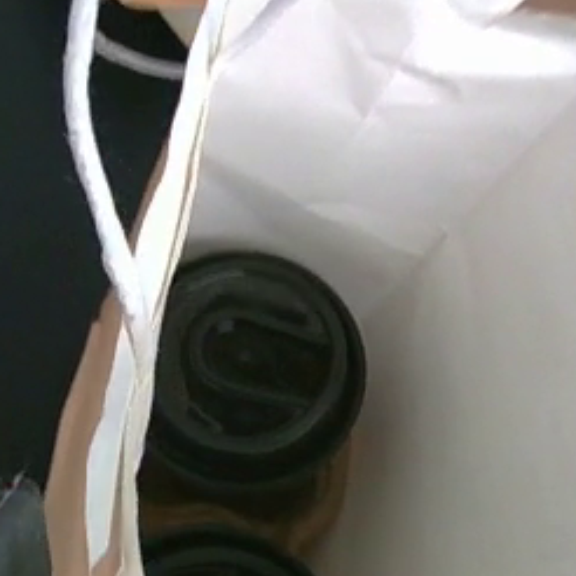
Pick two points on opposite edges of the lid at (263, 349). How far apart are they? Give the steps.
Actual size ~ 8.0 cm
Edges: (248, 485), (273, 259)
Size in the image = sqrt((273 - 248)**2 + (485 - 259)**2) = 227 px
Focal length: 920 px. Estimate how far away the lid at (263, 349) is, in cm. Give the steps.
Distance = focal length * actual size / size in the image = 920 * 8.0 / 227 = 32.4 cm
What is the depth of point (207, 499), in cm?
31.8
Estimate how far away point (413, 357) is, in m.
0.353
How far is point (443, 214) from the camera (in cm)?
33.4
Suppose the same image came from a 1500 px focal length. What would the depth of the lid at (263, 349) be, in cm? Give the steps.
Distance = focal length * actual size / size in the image = 1500 * 8.0 / 227 = 52.9 cm
